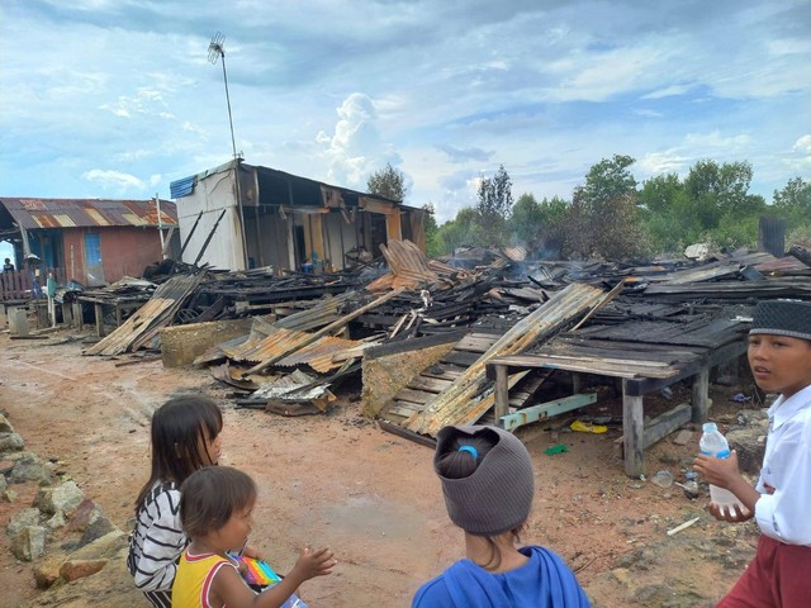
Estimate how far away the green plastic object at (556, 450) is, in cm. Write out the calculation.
Edge pixels: (544, 452), (568, 448)
Actual size ≈ 25.8 cm
Size in the image = √((568 − 544)² + (452 − 448)²) = 24 px
Focal length ≈ 550 px
Depth = focal length × actual size / size in the image = 550 × 25.8 / 24 = 591.2 cm
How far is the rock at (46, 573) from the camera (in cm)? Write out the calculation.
Edge pixels: (46, 559), (46, 589)
Actual size ≈ 18.8 cm
Size in the image = 589 − 559 = 30 px
Depth = focal length × actual size / size in the image = 550 × 18.8 / 30 = 344.7 cm
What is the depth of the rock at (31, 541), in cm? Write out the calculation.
Edge pixels: (28, 525), (28, 561)
Actual size ≈ 26.3 cm
Size in the image = 561 − 525 = 36 px
Depth = focal length × actual size / size in the image = 550 × 26.3 / 36 = 401.8 cm
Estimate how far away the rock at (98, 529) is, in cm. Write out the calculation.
Edge pixels: (77, 547), (114, 527)
Actual size ≈ 31.6 cm
Size in the image = √((114 − 77)² + (547 − 527)²) = 42 px
Depth = focal length × actual size / size in the image = 550 × 31.6 / 42 = 413.8 cm
